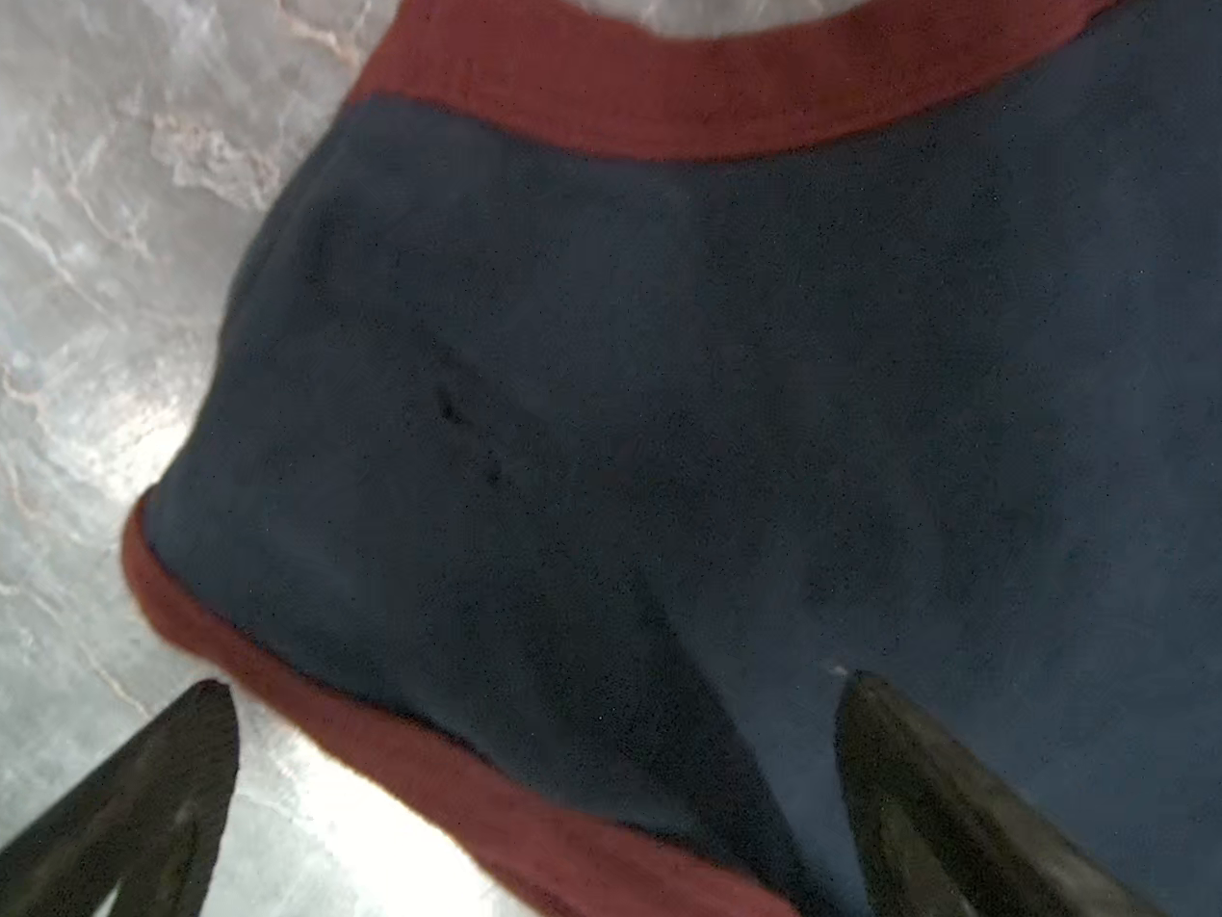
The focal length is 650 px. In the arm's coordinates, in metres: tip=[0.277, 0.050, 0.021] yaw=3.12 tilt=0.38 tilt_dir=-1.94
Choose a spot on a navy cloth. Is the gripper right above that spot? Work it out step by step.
Navy cloth: pixel (986, 399)
Where the gripper would land: (526, 710)
Error right in the picture ≈ 0.079 m
Error up in the picture ≈ 0.044 m
Picture right, in the arm's axes = (cos(yaw), sin(yaw)) = (cos(3.12), sin(3.12)) = (-1.000, 0.022)
Picture up, in the arm's axes = (-sin(yaw), cos(yaw)) = (-0.022, -1.000)
Move = error right · picture right + error up · picture up = 0.079 · (-1.000, 0.022) + 0.044 · (-0.022, -1.000) = (-0.080, -0.042) m
Target = tip + move = (0.277, 0.050) + (-0.080, -0.042) = (0.197, 0.008) m
Distance to move = √((-0.080)² + (-0.042)²) = 0.090 m
Lined up (within 0.02 m)? 0.090 ≥ 0.02, so no
